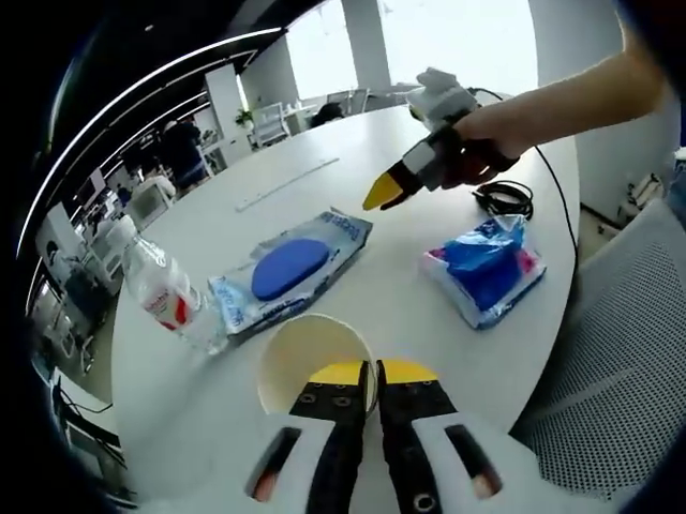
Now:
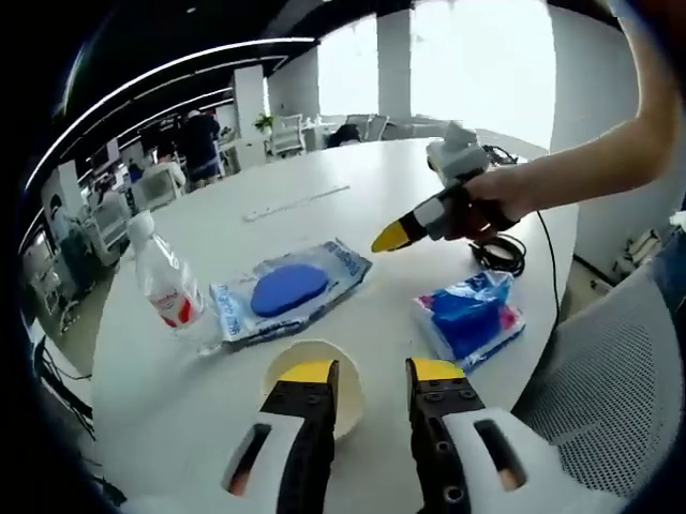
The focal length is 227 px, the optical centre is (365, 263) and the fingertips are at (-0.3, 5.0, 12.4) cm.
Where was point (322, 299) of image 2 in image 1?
[325, 270]
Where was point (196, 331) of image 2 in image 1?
[198, 329]
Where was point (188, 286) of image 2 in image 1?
[179, 283]
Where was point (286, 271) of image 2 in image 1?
[284, 249]
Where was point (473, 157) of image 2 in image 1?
[457, 99]
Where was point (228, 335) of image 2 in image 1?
[231, 327]
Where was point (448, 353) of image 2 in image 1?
[471, 305]
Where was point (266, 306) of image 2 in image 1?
[268, 289]
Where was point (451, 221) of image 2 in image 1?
[445, 165]
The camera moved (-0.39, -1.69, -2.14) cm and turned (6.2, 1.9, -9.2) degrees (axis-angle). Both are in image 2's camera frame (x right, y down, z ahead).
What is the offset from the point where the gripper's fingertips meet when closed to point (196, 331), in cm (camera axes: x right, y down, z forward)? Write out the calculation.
Same point in image 1: (198, 329)
Lens distortion: large, but it has little effect on this depth
Without the rotation = (198, 329) rotated by (-6.2, -1.9, 9.2) degrees = (169, 328)
Disparity in x = 169 - 196 = -27 px
Pixels from centre = 169 - 365 = -196 px
Depth = (focal length · move right - pixels from centre · move ahead) / disparity = (227 · (-0.39) - (-196) · (-2.14)) / (-27) = (-88.53 - 419.44) / (-27) = -507.97 / (-27) = 18.8 cm
Right of the camera ≈ -18.3 cm
Down from the camera ≈ 7.3 cm
Offset = (right, down, depth) - fingertips = (-18.3, 7.3, 18.8) - (-0.3, 5.0, 12.4) = (-18.0, 2.3, 6.4) cm
If I closed now, would that point be between the fingertips? no
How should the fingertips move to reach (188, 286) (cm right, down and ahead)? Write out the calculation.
Same point in image 1: (179, 283)
Lens distortion: too large to triangulate
Depth by eye ≈ 17.0 cm
Right of the camera ≈ -17.2 cm
Down from the camera ≈ 2.2 cm
Offset = (right, down, depth) - fingertips = (-17.2, 2.2, 17.0) - (-0.3, 5.0, 12.4) = (-16.9, -2.8, 4.6) cm
If I closed now, would that point be between the fingertips? no
